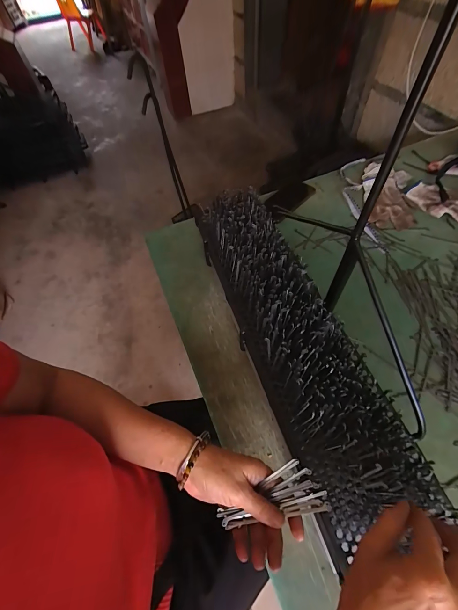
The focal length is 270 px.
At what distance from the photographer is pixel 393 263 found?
59.4 cm

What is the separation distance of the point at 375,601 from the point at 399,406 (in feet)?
1.026

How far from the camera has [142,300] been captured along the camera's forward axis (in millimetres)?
1349

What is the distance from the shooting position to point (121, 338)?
1241mm

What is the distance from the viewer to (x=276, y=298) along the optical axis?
403mm

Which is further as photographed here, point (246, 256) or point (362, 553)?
point (246, 256)

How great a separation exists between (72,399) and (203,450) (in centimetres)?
16.8

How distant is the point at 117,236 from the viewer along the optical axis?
1653 mm

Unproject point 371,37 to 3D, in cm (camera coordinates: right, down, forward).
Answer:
(52.6, -99.3, 99.8)

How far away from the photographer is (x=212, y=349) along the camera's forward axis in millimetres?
506

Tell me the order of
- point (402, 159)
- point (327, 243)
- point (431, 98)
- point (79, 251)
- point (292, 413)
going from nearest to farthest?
1. point (292, 413)
2. point (327, 243)
3. point (402, 159)
4. point (431, 98)
5. point (79, 251)

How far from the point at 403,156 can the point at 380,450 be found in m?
0.857

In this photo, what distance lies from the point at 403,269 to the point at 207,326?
0.440 metres

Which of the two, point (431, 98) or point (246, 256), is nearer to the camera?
point (246, 256)

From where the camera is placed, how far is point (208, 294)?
1.855 ft

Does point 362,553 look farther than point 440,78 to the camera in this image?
No

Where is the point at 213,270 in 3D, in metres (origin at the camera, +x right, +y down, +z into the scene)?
(-0.035, -0.075, 0.593)

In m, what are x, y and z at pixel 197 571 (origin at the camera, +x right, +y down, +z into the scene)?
(-0.040, 0.342, 0.348)

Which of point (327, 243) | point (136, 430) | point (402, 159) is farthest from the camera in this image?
point (402, 159)

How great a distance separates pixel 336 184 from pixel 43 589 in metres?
0.884

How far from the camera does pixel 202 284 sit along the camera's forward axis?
580 mm

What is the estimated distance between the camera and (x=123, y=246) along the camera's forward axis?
1594mm

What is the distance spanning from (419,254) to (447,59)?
65.1 cm
